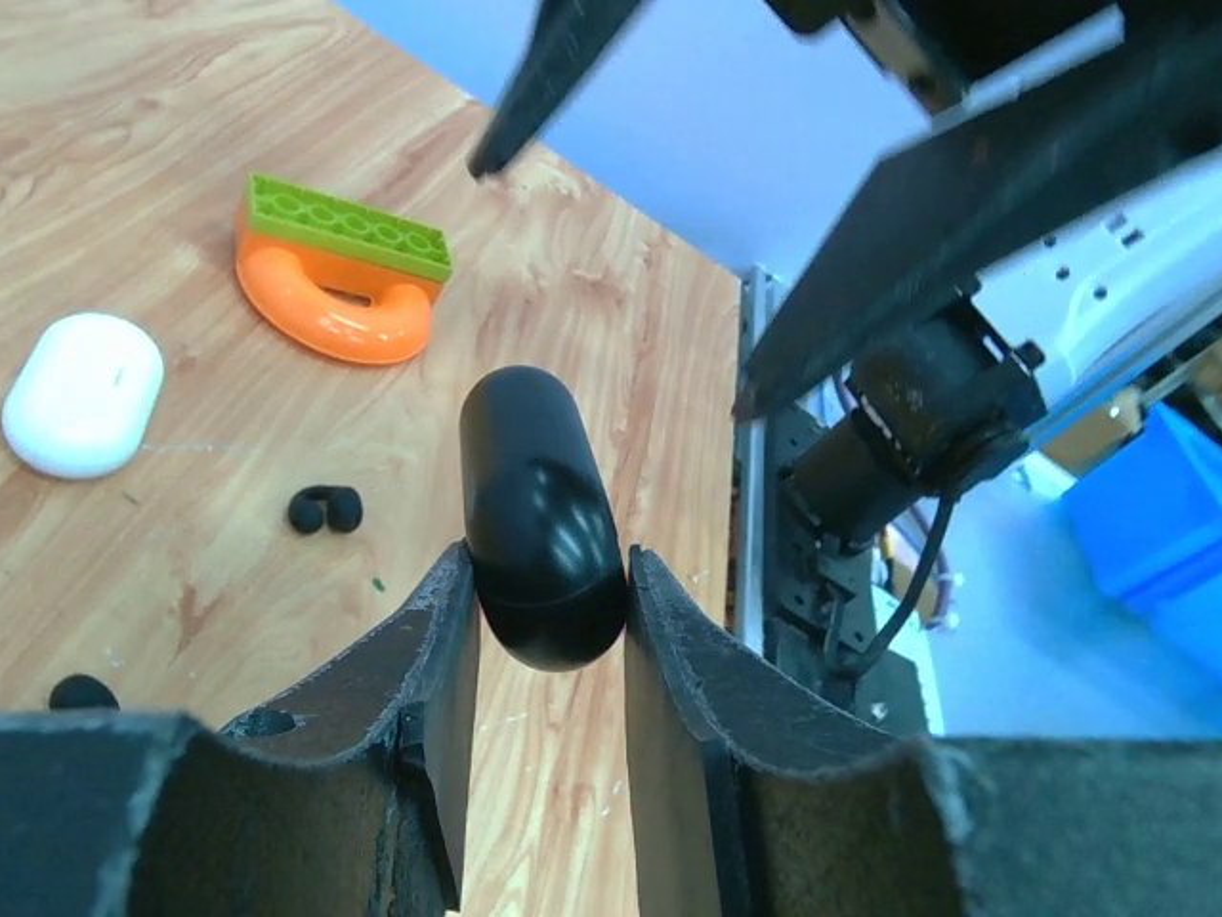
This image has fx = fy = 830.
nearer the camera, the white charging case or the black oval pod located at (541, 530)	The black oval pod.
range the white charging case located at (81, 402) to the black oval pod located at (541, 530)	20 cm.
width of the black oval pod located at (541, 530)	2 cm.
